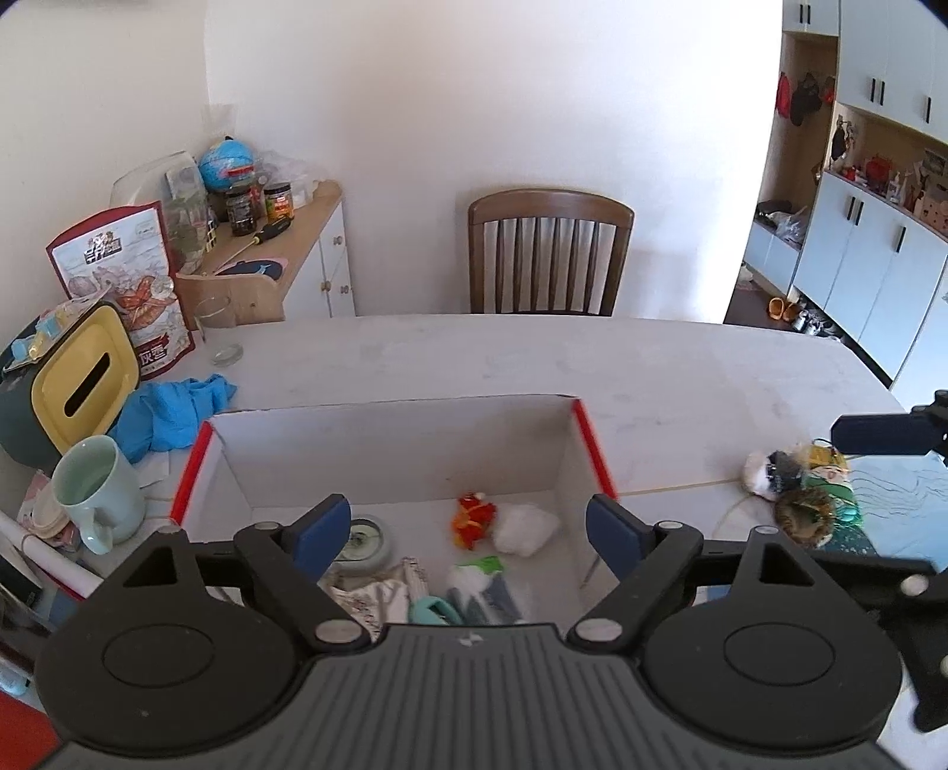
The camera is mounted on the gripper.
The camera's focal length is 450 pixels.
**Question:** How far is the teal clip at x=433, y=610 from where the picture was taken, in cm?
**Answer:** Approximately 27.1 cm.

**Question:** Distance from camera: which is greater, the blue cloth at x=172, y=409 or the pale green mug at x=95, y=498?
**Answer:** The blue cloth.

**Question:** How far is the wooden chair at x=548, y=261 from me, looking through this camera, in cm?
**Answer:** Approximately 120.7 cm.

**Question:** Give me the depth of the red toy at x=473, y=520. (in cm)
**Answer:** Approximately 33.8 cm.

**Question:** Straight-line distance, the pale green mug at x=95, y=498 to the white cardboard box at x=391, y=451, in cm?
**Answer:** Approximately 26.7 cm.

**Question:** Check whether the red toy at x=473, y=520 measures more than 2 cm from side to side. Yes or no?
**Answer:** Yes.

